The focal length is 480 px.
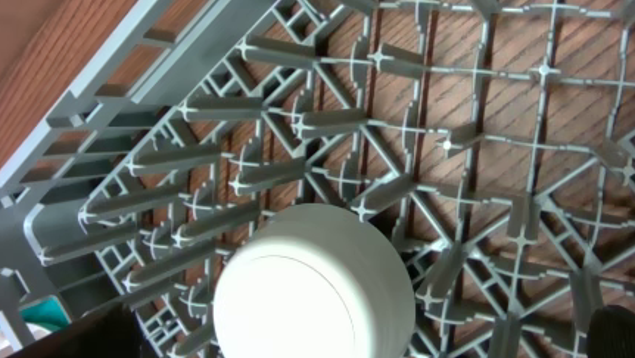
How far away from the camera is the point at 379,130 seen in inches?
12.30

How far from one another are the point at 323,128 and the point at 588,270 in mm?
171

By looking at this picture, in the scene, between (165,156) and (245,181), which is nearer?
(245,181)

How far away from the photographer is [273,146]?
349 mm

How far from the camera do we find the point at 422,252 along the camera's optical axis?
30.4 cm

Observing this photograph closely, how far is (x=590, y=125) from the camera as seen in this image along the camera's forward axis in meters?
0.26

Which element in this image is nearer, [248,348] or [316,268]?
[316,268]

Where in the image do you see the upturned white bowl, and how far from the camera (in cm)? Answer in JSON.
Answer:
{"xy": [313, 307], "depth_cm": 25.0}

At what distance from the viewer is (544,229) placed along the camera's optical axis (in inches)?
10.64

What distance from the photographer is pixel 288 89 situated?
329 mm

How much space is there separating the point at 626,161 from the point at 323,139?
7.21 inches

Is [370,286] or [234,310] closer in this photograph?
[370,286]

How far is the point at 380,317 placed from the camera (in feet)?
0.81

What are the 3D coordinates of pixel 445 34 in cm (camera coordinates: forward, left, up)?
(28.6, -8.0, 8.9)

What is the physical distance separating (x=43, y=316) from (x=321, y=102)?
0.28 m

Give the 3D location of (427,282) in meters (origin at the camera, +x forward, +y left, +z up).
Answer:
(0.253, -0.059, -0.055)

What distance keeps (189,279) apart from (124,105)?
6.00 inches

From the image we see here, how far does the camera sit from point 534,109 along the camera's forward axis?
26.8cm
